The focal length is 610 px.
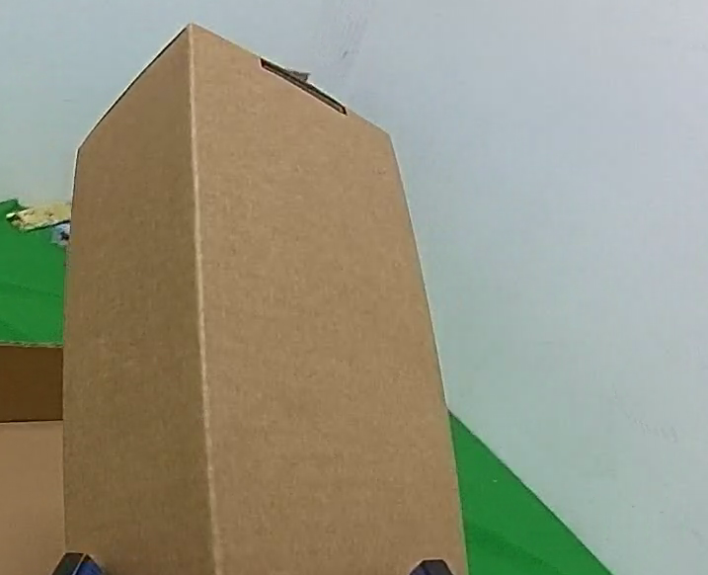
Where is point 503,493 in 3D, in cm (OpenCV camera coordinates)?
(21.4, 27.5, 78.9)

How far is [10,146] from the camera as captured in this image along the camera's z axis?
102.4 centimetres

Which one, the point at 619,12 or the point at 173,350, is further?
the point at 619,12

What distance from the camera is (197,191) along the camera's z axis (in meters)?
0.124

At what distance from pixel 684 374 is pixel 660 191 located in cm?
23.9

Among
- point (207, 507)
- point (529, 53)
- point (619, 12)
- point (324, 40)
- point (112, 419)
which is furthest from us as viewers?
point (324, 40)

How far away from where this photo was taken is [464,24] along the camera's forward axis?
1021 millimetres

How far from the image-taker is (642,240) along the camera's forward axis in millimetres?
756

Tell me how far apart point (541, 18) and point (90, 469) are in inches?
38.83

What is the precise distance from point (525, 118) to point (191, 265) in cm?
89.7

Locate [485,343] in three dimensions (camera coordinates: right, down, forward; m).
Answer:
(0.208, 0.082, 0.939)

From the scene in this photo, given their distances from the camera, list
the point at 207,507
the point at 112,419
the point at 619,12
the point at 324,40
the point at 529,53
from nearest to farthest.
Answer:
the point at 207,507 → the point at 112,419 → the point at 619,12 → the point at 529,53 → the point at 324,40

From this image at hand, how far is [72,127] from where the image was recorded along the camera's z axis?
3.529ft

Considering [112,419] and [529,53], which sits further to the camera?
[529,53]

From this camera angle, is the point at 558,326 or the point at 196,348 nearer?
the point at 196,348

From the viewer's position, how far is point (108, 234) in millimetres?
145

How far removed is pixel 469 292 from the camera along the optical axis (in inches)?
38.47

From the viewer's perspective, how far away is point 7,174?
41.04 inches

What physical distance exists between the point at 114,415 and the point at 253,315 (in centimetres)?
3.9

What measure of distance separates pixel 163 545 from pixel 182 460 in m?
0.017

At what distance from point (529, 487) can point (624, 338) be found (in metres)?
0.263

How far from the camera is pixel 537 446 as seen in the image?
2.768ft

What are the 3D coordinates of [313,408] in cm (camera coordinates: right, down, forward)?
(-0.8, 2.4, 12.1)
